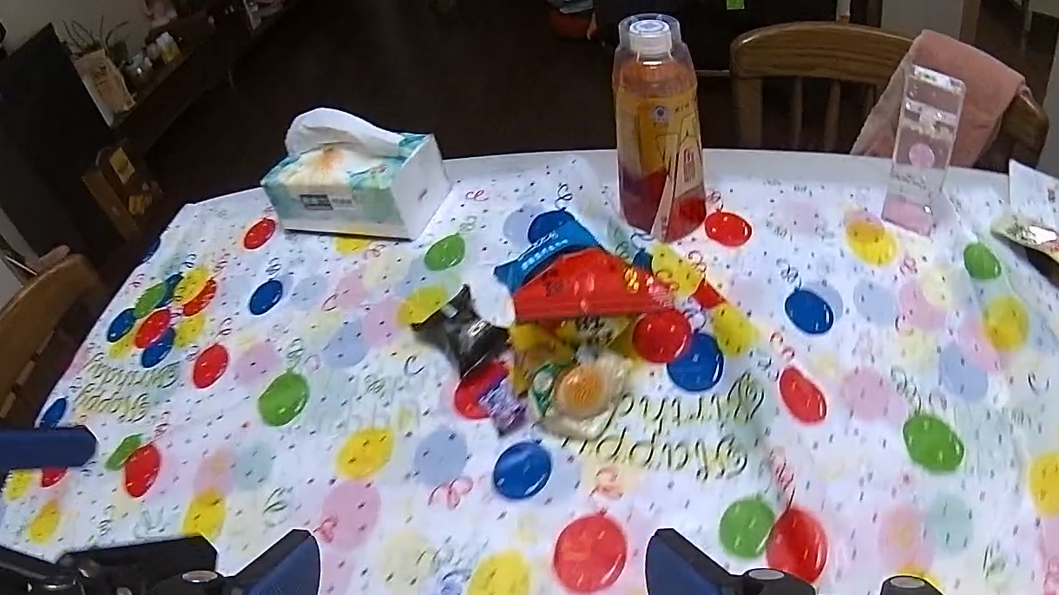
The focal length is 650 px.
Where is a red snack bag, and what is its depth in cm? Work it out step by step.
Location: (588, 283)
Endpoints: (520, 287), (658, 279)
Span in pixels = sqrt((658 - 520)^2 + (287 - 279)^2) = 138 px
Actual span ≈ 9.2 cm
Distance from the camera = focal length * actual span / span in pixels = 650 * 9.2 / 138 = 43.3 cm
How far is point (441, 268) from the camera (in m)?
0.555
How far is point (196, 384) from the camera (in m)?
0.540
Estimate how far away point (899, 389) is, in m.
0.383
